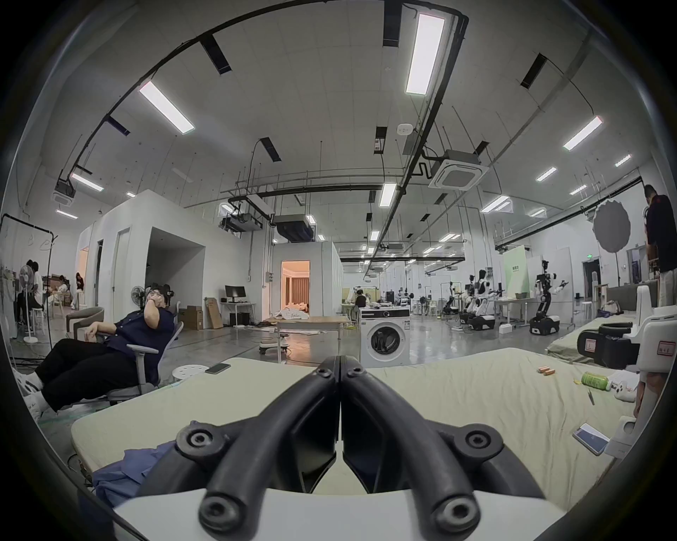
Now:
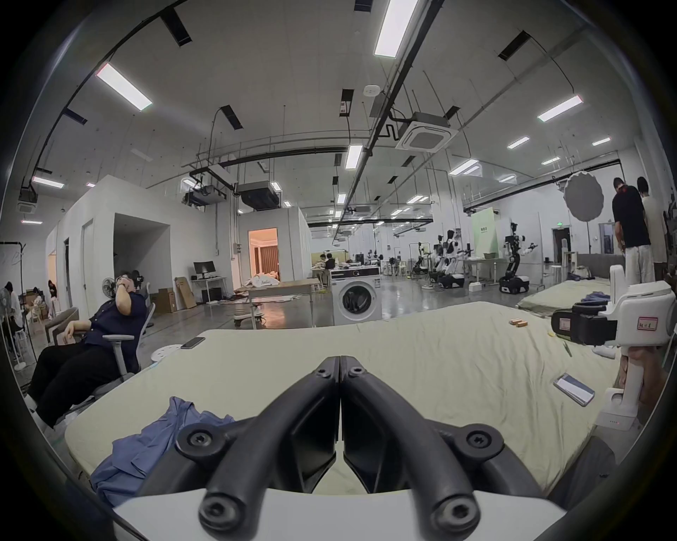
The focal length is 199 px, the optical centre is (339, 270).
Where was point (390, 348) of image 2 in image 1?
[415, 395]
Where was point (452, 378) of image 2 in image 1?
hidden
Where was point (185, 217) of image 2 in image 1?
[221, 241]
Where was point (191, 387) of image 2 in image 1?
[210, 413]
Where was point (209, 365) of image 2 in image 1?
[231, 393]
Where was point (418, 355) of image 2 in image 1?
[442, 404]
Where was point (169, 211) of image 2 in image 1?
[205, 233]
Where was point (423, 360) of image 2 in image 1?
[447, 410]
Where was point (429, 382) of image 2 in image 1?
hidden
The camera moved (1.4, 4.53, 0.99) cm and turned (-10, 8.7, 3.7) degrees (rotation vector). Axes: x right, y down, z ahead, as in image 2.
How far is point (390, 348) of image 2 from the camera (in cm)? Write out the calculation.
Match in image 1: (415, 395)
Lens distortion: too large to triangulate
Estimated depth: about 97.6 cm
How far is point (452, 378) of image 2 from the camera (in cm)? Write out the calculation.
Match in image 1: hidden, so can't triangulate
Estimated depth: about 59.3 cm
